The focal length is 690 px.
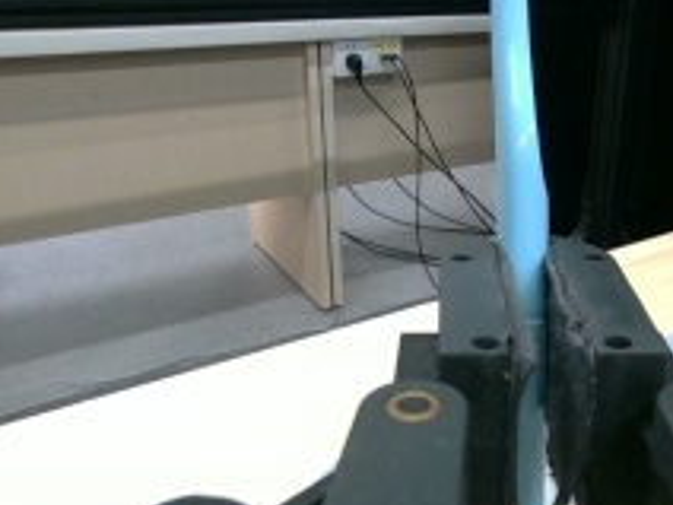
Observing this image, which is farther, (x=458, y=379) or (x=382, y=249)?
(x=382, y=249)

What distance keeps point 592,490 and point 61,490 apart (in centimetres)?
29.9

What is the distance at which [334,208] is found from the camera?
5.696ft

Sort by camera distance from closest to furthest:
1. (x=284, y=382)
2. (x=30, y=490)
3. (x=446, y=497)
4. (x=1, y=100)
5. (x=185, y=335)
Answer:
(x=446, y=497) < (x=30, y=490) < (x=284, y=382) < (x=1, y=100) < (x=185, y=335)

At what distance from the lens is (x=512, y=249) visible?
0.10 meters

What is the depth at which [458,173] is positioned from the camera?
73.05 inches

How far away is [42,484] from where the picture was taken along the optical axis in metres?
0.33

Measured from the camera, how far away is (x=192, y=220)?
2550mm

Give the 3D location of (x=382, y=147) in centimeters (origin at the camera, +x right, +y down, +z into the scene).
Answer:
(11.9, -25.8, 170.9)

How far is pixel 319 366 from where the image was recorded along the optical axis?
40.5 cm

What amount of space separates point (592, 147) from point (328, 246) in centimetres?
71.6

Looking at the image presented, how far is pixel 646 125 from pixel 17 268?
183.8 centimetres

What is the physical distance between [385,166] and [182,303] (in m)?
0.68

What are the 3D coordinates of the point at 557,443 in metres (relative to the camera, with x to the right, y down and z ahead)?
(0.029, 0.025, 0.088)

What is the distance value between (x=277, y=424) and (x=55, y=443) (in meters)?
0.10

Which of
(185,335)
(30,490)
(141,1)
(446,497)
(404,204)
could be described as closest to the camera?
(446,497)

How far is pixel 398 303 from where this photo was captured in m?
1.83

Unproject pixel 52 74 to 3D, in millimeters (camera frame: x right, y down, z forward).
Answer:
(-525, -337, 1423)

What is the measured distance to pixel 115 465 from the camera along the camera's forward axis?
33.8 cm

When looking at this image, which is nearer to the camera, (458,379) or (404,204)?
(458,379)

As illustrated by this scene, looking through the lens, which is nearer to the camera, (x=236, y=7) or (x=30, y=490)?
(x=30, y=490)

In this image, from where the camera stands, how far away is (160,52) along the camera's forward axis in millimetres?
1462

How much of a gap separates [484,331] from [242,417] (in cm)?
30.2
